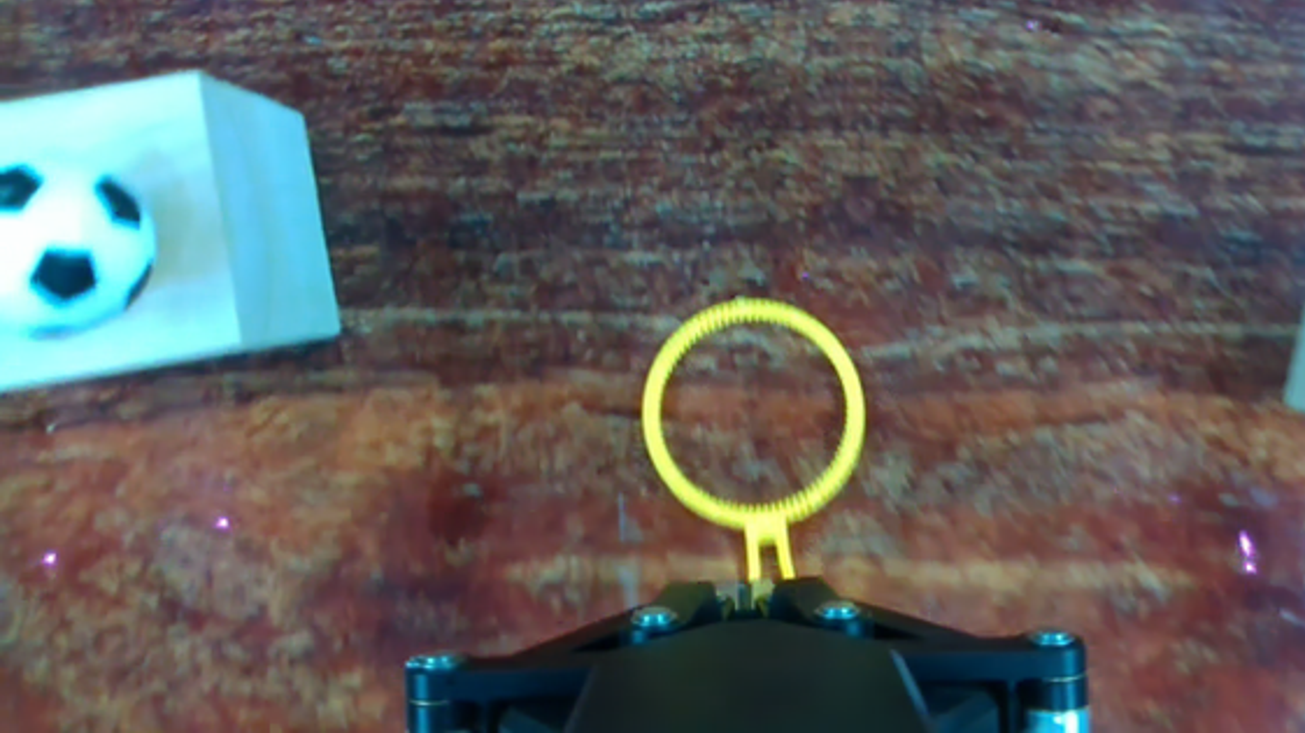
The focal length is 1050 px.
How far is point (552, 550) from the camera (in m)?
0.286
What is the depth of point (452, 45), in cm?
28.1
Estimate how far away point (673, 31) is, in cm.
28.2
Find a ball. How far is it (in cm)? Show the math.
Location: (75, 219)
Endpoints: (79, 168), (79, 329)
Size in the image = 329 - 168 = 161 px
Physical size ~ 3.0 cm
Depth = focal length * physical size / size in the image = 1050 * 3.0 / 161 = 19.6 cm
